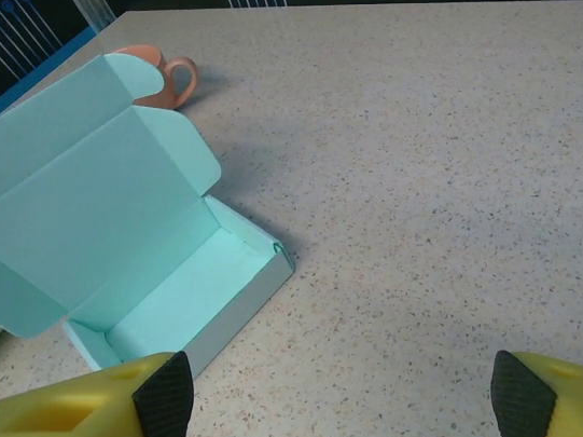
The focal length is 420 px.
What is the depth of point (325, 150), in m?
0.45
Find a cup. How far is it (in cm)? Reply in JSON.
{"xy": [169, 97], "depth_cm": 52.4}
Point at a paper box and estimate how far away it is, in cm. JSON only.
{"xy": [108, 239], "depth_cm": 33.1}
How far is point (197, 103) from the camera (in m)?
0.57
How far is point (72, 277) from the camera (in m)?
0.32
